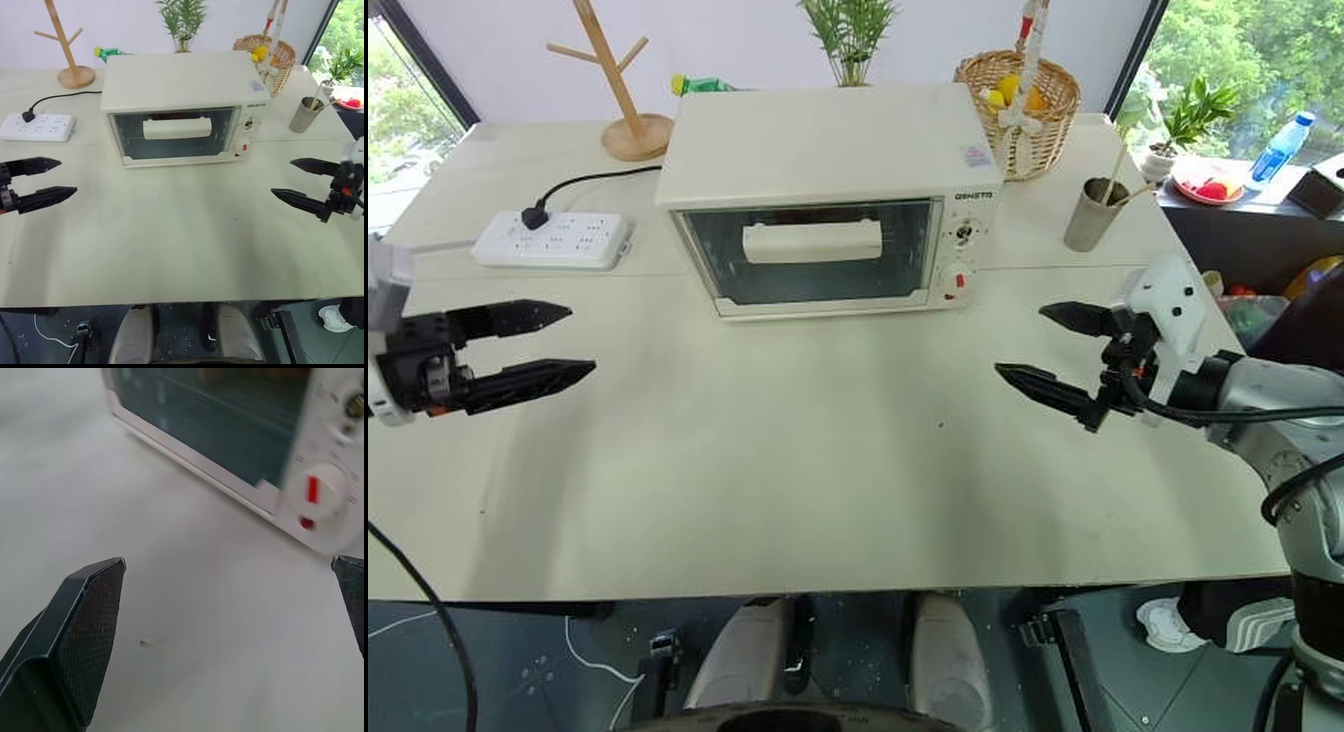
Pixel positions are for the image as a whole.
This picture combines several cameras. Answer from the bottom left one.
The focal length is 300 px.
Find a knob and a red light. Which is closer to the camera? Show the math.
Knob: at (311, 490), depth ≈ 20.2 cm
Red light: at (306, 523), depth ≈ 23.3 cm
Comparison: 20.2 < 23.3
Closer to the camera: knob
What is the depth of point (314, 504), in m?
0.207
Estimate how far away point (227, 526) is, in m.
0.295
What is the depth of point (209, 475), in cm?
29.1
